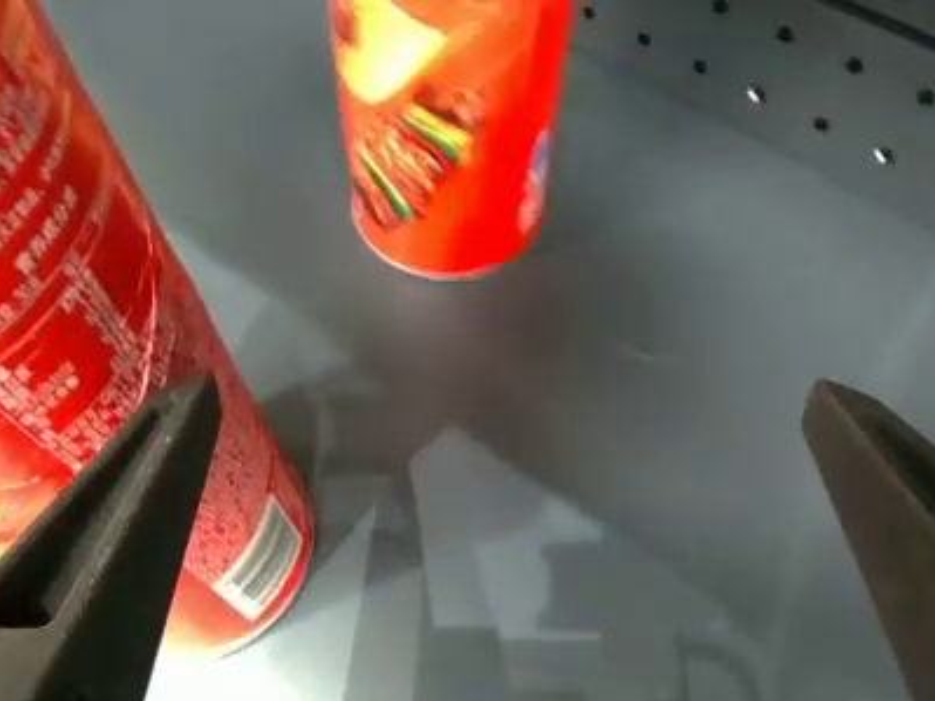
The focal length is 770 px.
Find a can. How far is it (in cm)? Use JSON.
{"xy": [448, 62], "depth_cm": 20.5}
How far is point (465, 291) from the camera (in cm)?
27.9
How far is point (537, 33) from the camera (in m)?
0.203
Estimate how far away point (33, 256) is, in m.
0.097
